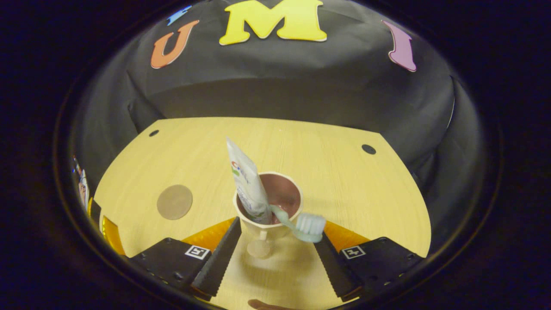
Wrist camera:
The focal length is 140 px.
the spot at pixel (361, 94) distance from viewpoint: 14.4 in
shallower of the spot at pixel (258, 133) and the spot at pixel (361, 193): the spot at pixel (361, 193)
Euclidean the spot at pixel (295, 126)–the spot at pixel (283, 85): 6.7 in
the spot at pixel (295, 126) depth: 18.4 in
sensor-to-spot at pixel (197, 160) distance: 12.4 in
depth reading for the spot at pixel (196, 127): 17.8 in
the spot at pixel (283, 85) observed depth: 15.7 in
